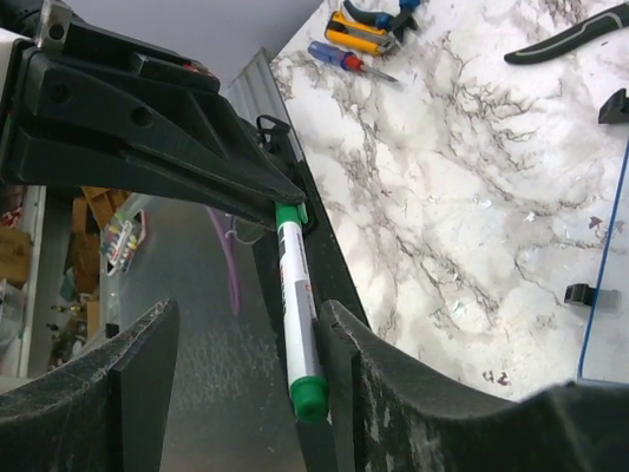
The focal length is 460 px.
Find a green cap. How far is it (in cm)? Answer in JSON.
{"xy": [308, 394], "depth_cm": 11.9}
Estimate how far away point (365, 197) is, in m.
0.516
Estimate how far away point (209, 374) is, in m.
0.634
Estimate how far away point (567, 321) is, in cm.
33.4
